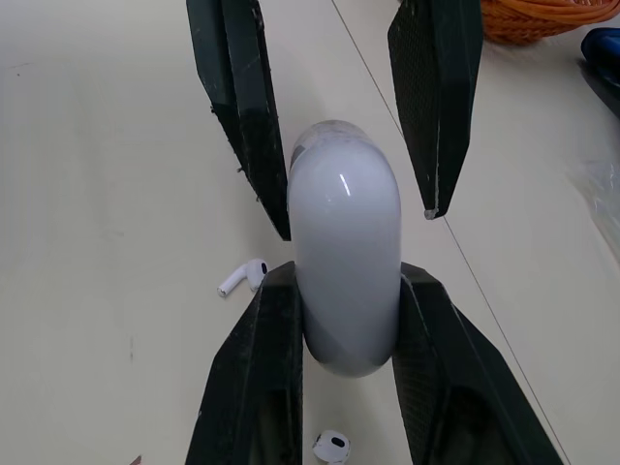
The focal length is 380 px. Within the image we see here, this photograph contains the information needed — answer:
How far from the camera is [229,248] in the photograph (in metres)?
0.224

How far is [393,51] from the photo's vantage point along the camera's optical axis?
107 mm

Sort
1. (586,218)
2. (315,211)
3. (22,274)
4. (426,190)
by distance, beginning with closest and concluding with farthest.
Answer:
(315,211) → (426,190) → (22,274) → (586,218)

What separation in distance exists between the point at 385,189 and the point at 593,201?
1.150ft

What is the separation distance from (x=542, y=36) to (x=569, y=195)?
187 millimetres

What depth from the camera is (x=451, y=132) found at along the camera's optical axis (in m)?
0.082

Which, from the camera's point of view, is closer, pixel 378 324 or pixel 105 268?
pixel 378 324

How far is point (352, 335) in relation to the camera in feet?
0.242

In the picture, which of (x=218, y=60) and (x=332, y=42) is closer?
(x=218, y=60)

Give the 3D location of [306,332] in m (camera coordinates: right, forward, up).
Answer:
(-0.001, 0.080, -0.021)

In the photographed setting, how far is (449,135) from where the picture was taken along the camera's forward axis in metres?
0.082

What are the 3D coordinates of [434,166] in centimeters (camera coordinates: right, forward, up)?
(2.7, 8.5, 1.5)

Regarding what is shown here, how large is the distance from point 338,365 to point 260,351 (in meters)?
0.021

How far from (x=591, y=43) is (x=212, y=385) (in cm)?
55.1

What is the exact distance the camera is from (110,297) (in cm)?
19.5

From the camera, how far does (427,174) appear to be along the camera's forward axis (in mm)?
88

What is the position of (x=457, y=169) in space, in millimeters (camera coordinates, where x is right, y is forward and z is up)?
(32, 84, 15)

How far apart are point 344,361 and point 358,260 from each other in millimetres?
23

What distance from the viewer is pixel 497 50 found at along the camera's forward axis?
40.8 cm

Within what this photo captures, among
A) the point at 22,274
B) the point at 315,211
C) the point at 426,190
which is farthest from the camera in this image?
the point at 22,274

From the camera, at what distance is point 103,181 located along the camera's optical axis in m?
0.222

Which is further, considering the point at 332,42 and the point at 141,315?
the point at 332,42

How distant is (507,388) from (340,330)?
30 millimetres
